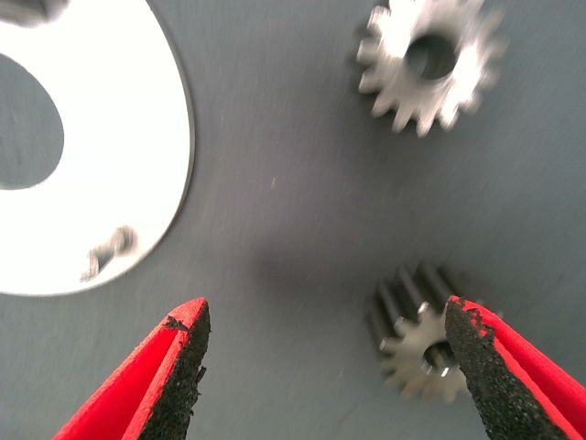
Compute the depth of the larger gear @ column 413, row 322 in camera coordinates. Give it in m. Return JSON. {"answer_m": 0.13}
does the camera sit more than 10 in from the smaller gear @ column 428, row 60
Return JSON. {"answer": false}
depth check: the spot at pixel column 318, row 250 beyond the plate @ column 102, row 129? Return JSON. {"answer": true}
